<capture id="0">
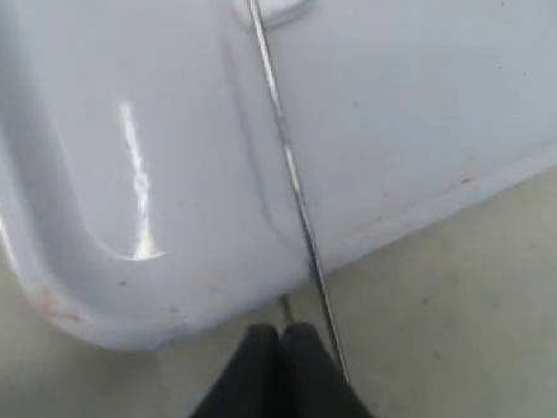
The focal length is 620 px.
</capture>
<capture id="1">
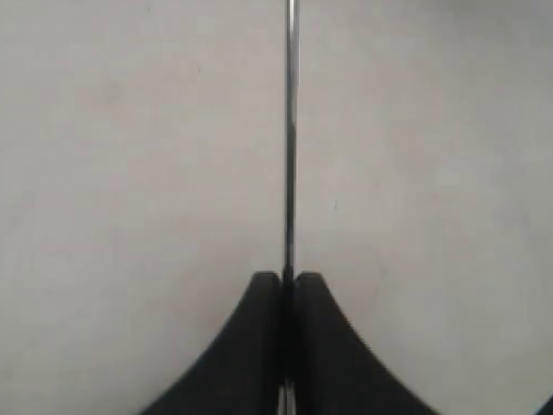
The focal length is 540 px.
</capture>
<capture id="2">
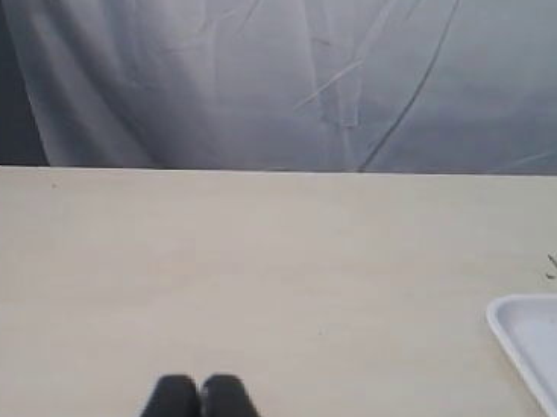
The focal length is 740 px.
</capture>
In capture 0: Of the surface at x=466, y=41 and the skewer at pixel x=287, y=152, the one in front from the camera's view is the skewer at pixel x=287, y=152.
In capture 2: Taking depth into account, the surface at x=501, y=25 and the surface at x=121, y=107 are 41.4cm apart.
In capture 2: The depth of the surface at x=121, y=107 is 86.5cm.
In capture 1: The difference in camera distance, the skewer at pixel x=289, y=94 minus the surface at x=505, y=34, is -21.1cm.
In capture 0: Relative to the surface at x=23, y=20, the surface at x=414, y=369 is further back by 6.7cm.
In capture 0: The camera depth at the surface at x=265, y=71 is 16.6cm.
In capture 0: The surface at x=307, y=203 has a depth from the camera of 17.4cm.
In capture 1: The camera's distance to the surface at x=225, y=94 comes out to 25.7cm.
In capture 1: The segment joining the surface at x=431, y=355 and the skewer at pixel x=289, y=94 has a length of 16.6cm.
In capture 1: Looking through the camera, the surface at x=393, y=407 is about 7.1cm away.
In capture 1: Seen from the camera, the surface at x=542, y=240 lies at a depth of 43.6cm.
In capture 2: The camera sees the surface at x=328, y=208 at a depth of 62.1cm.
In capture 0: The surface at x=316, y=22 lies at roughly 17.7cm from the camera.
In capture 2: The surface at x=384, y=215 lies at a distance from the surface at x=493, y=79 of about 26.7cm.
